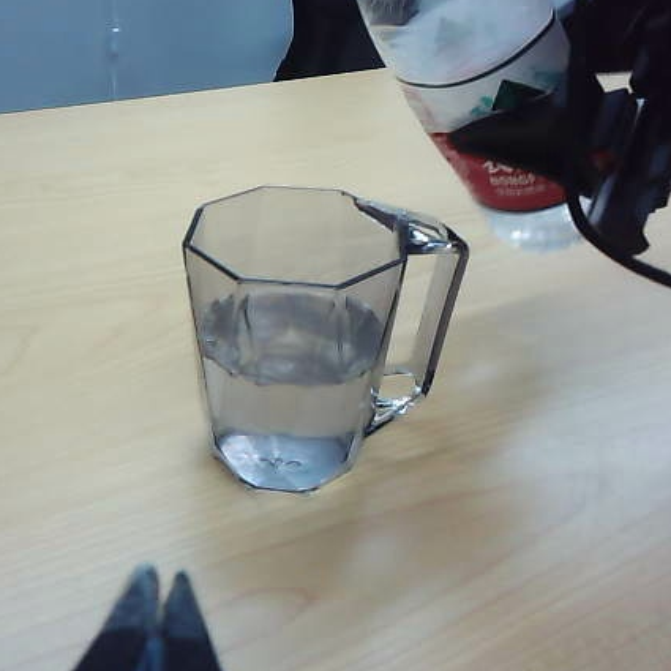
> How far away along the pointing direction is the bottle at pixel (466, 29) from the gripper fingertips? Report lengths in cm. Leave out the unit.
22.8
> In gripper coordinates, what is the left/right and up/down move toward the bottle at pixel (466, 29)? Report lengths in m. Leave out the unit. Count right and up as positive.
+0.096, +0.040
